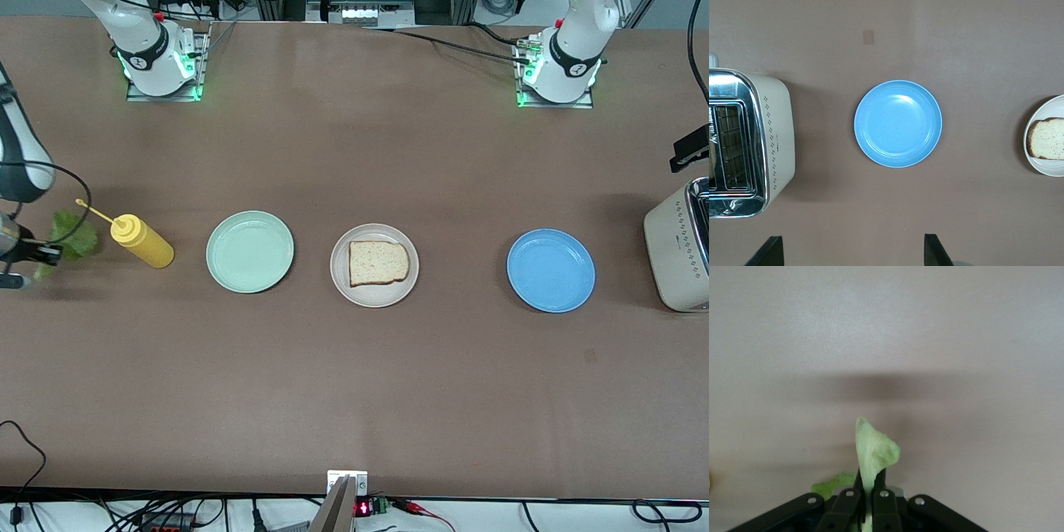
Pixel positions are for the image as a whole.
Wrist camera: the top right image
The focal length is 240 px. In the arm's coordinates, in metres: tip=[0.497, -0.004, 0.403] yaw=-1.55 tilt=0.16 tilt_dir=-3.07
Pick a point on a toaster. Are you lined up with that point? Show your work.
Toaster: at (772, 141)
Going straight down, the gripper lands at: (864, 136)
Offset right in the picture ≈ -0.159 m
Offset up in the picture ≈ 0.017 m, after correcting for the viewing angle (in raw pixels, the point is below the landing spot)
Picture right, in the arm's axes = (cos(yaw), sin(yaw)) = (cos(-1.55), sin(-1.55)) = (0.021, -1.000)
Picture up, in the arm's axes = (-sin(yaw), cos(yaw)) = (1.000, 0.021)
Move = offset right × picture right + offset up × picture up = -0.159 × (0.021, -1.000) + 0.017 × (1.000, 0.021) = (0.014, 0.159) m
New position = tip + move = (0.497, -0.004) + (0.014, 0.159) = (0.511, 0.155) m
Distance to move = √(0.014² + 0.159²) = 0.160 m
Lined up (within 0.02 m)? 0.160 ≥ 0.02, so no
